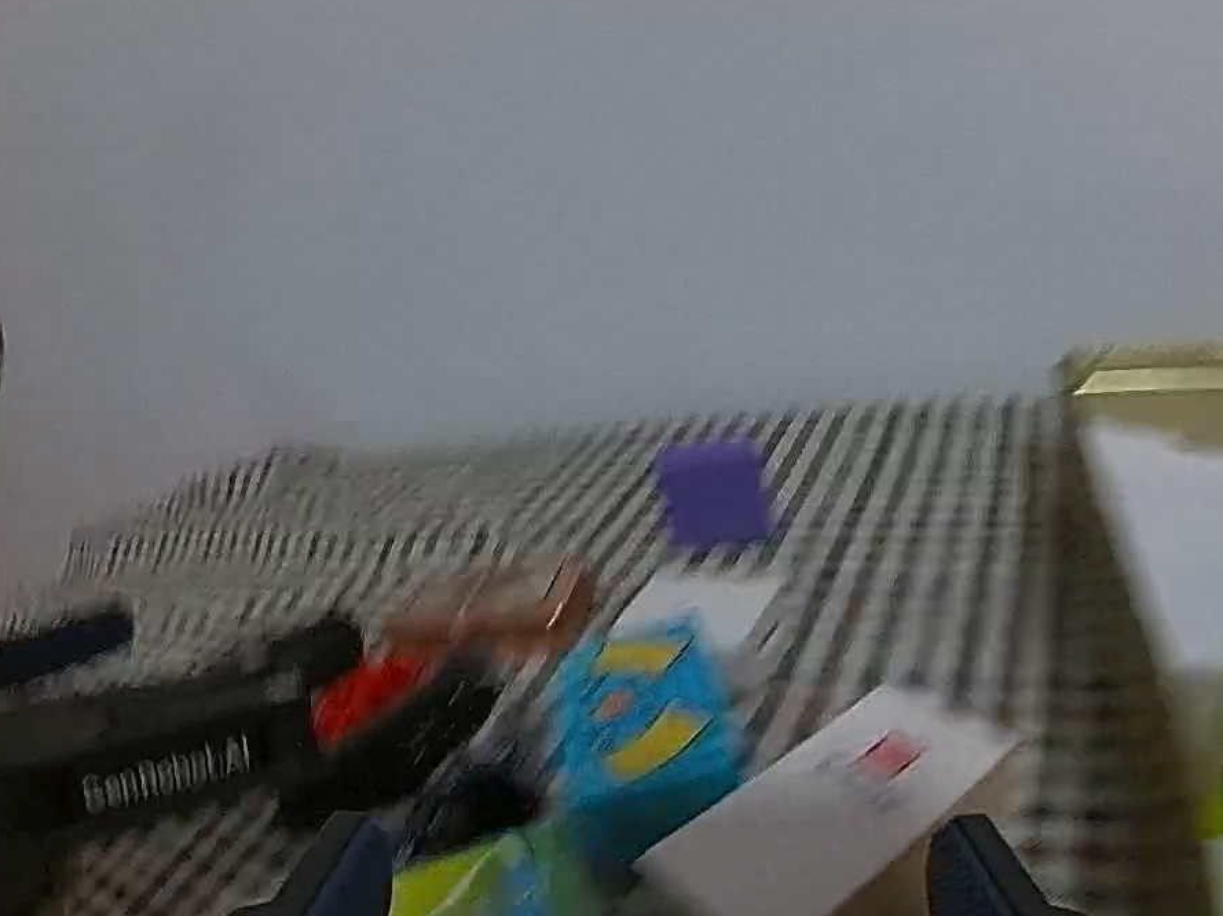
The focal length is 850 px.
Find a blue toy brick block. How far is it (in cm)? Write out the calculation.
Location: (710, 479)
Opposite edges: (704, 442), (722, 543)
Size in pixels = √((722 − 704)² + (543 − 442)²) = 103 px
True size ≈ 4.0 cm
Depth = focal length × true size ÷ size in pixels = 850 × 4.0 ÷ 103 = 33.0 cm
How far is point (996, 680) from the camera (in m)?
0.234
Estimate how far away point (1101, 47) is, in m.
0.292
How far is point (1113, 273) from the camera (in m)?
0.344
